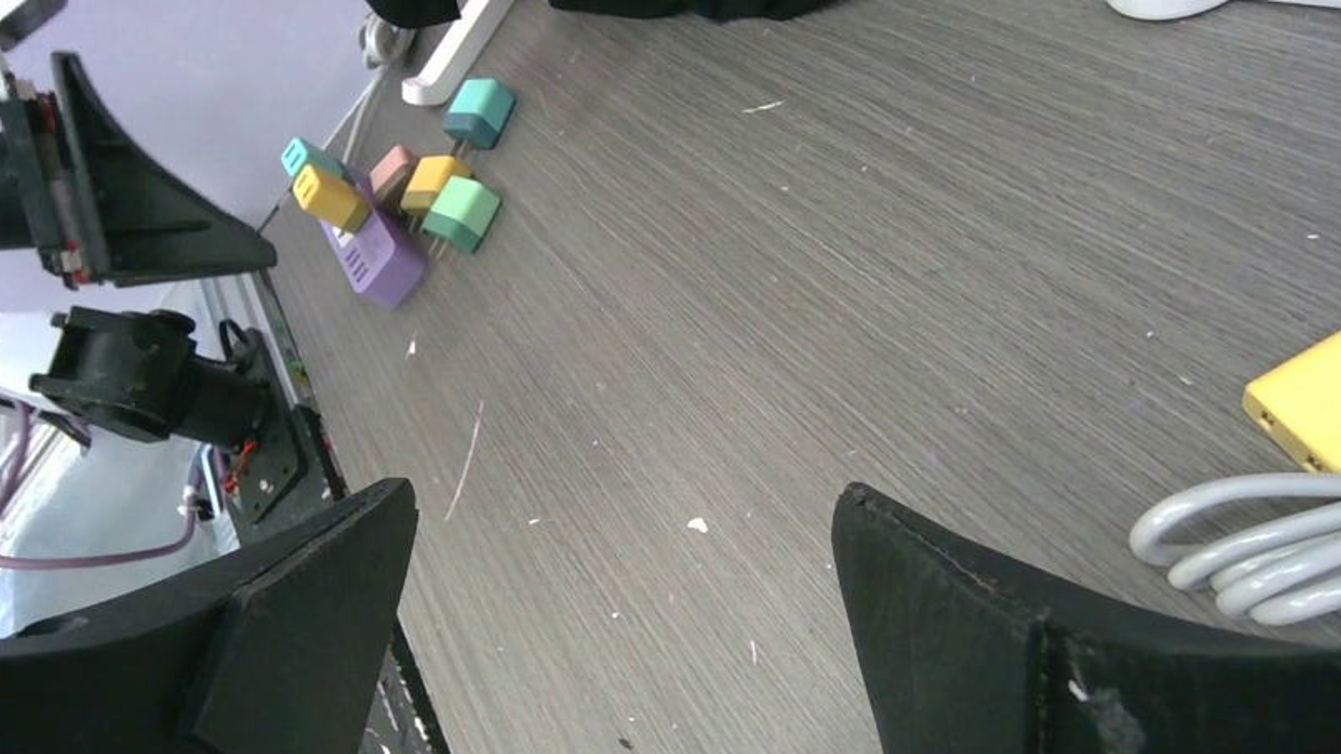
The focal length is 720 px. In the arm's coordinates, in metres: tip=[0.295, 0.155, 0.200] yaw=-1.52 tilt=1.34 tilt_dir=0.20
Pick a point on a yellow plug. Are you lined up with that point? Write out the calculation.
Yellow plug: at (1296, 398)
Going straight down, the gripper lands at: (860, 610)
Gap right in the picture: about 0.150 m
Gap up in the picture: about 0.046 m
Picture right, in the arm's axes = (cos(yaw), sin(yaw)) = (cos(-1.52), sin(-1.52)) = (0.051, -0.999)
Picture up, in the arm's axes = (-sin(yaw), cos(yaw)) = (0.999, 0.051)
Move = gap right * picture right + gap up * picture up = 0.150 * (0.051, -0.999) + 0.046 * (0.999, 0.051) = (0.054, -0.148) m
Goal = tip + move = (0.295, 0.155) + (0.054, -0.148) = (0.349, 0.007) m
Length of the move = sqrt(0.054^2 + (-0.148)^2) = 0.158 m
Lined up (within 0.02 m)? 0.158 >= 0.02, so no
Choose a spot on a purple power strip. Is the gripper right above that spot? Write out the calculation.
Purple power strip: at (383, 262)
Going straight down, the gripper lands at: (860, 610)
Gap right in the picture: about -0.305 m
Gap up in the picture: about 0.269 m
Picture right, in the arm's axes = (cos(yaw), sin(yaw)) = (cos(-1.52), sin(-1.52)) = (0.051, -0.999)
Picture up, in the arm's axes = (-sin(yaw), cos(yaw)) = (0.999, 0.051)
Move = gap right * picture right + gap up * picture up = -0.305 * (0.051, -0.999) + 0.269 * (0.999, 0.051) = (0.253, 0.318) m
Goal = tip + move = (0.295, 0.155) + (0.253, 0.318) = (0.548, 0.473) m
Length of the move = sqrt(0.253^2 + 0.318^2) = 0.406 m
Lined up (within 0.02 m)? 0.406 >= 0.02, so no
